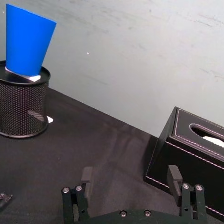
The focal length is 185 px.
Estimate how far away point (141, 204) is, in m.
0.258
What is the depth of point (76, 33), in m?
0.697
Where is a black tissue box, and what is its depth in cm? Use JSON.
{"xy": [210, 164], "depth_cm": 24.9}
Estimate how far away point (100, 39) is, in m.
0.676
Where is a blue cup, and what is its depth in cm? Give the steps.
Location: (26, 41)
Edge pixels: (13, 73), (31, 12)
Span in pixels = sqrt((31 - 13)^2 + (73 - 12)^2) = 64 px
Actual span: about 8.4 cm
Distance from the camera = focal length * actual span / span in pixels = 185 * 8.4 / 64 = 24.3 cm
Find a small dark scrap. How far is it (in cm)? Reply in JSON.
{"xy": [0, 198], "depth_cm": 20.4}
